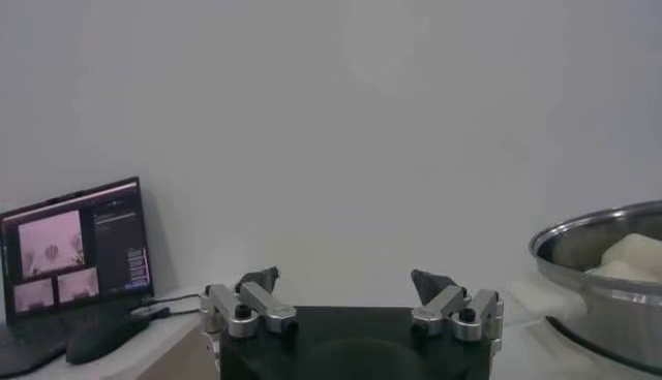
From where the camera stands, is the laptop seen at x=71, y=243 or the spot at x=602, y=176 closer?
spot at x=602, y=176

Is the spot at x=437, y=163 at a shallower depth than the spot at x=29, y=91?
Yep

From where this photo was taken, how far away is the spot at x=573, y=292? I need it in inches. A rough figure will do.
12

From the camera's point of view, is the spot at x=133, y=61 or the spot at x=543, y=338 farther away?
spot at x=133, y=61

